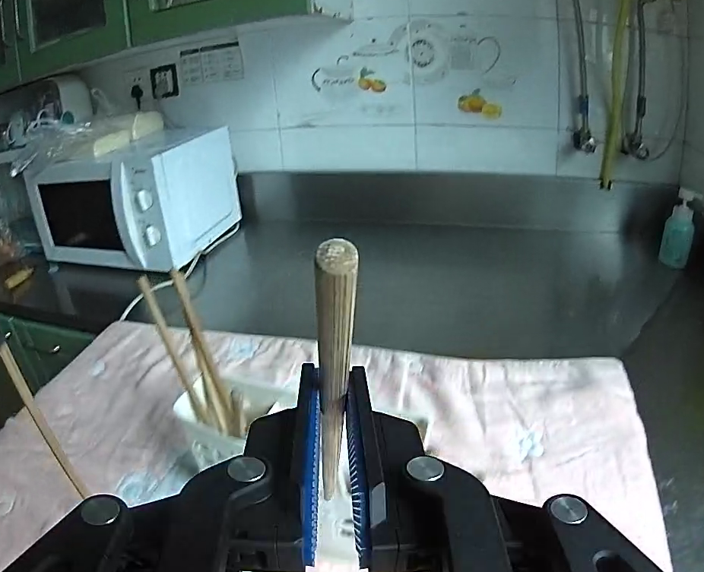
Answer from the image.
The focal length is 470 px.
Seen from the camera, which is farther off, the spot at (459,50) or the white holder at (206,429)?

spot at (459,50)

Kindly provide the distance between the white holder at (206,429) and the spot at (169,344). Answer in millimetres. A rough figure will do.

72

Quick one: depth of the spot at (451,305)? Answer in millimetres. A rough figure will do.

749

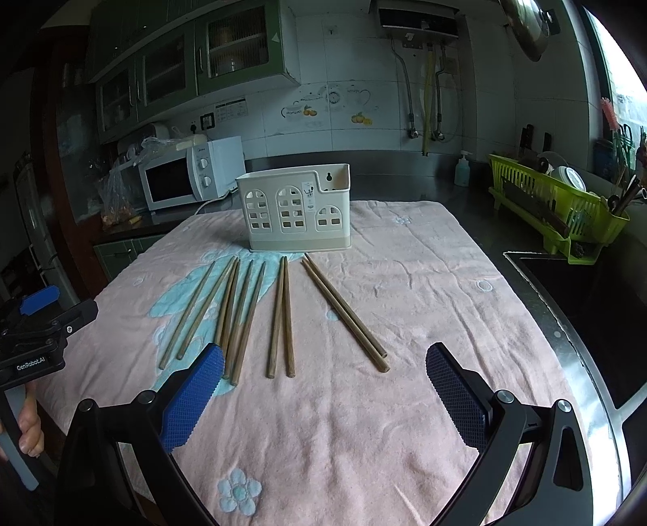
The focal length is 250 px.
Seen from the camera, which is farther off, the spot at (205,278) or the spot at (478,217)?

spot at (478,217)

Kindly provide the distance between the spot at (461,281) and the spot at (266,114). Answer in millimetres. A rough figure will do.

1145

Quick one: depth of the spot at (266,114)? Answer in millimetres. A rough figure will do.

1008

